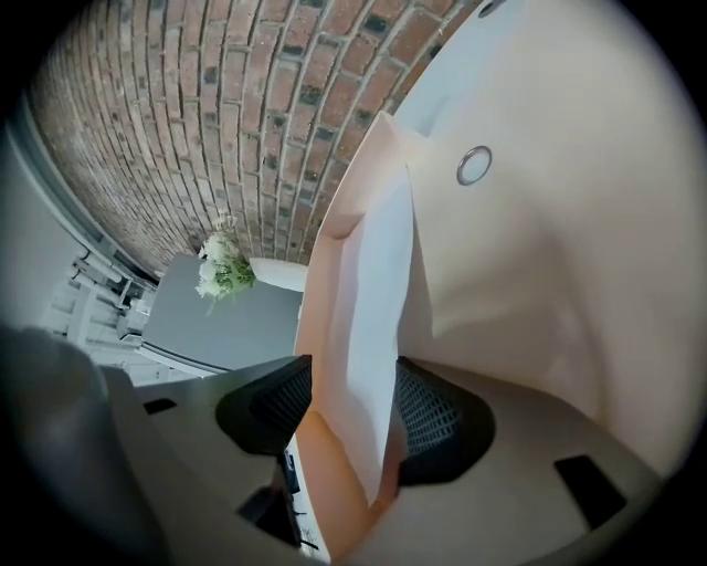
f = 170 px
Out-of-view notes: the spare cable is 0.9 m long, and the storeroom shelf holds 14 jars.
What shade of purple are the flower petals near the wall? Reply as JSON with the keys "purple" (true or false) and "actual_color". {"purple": false, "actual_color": "white"}
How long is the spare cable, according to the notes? The spare cable is 0.9 m long.
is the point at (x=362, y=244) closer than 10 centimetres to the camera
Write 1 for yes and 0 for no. 0
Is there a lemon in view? No, there is no lemon in view.
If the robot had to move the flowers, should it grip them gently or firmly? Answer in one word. Gently
